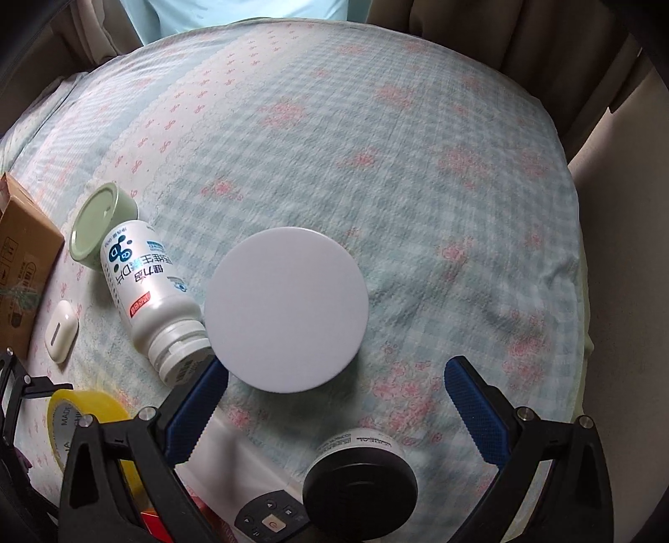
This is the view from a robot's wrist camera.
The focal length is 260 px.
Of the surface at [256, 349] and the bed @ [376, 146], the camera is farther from the bed @ [376, 146].
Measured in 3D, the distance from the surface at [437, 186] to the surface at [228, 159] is 7.0 inches.
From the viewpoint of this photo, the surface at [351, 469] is 3.3 inches away.
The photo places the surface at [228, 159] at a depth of 7.5 inches.
